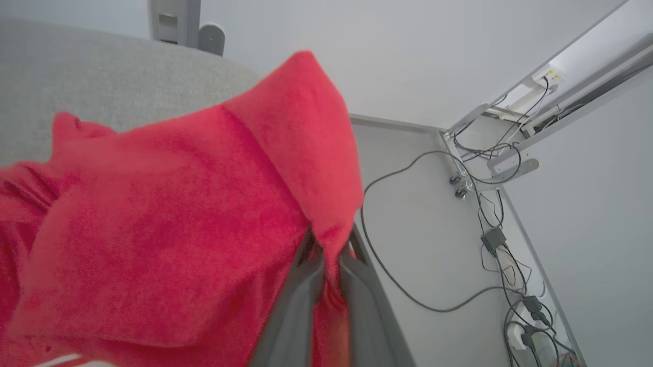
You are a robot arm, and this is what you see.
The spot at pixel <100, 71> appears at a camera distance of 22.8 cm.
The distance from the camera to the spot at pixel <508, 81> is 76.1 cm.
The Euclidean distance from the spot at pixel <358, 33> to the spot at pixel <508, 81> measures 54.2 cm.
